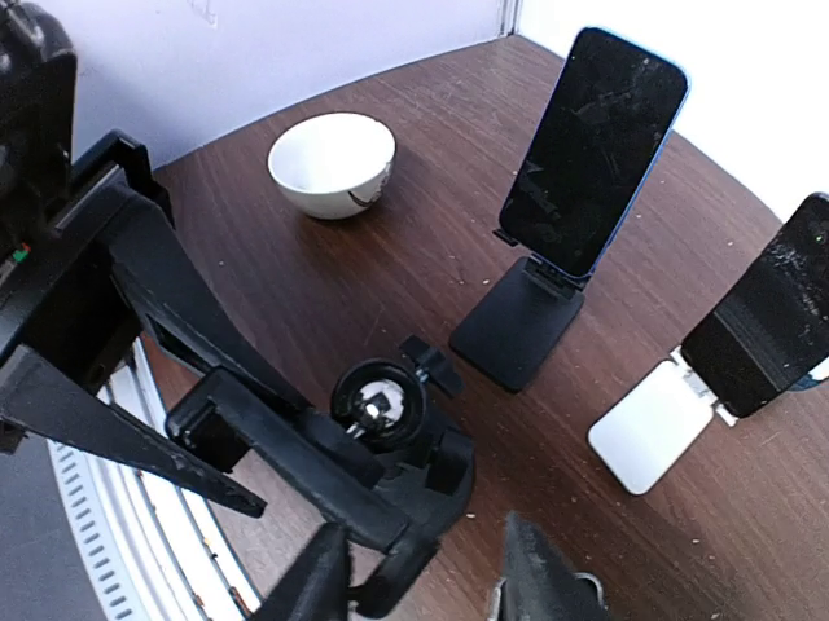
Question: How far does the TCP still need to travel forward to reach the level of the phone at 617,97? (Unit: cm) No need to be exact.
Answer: Around 17 centimeters to go.

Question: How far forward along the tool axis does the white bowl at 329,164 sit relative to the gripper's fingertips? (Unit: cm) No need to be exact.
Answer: 38 centimeters.

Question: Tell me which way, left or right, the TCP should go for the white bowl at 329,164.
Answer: Left!

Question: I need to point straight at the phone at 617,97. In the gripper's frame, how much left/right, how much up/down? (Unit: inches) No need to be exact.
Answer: Move 4 inches right and 4 inches up.

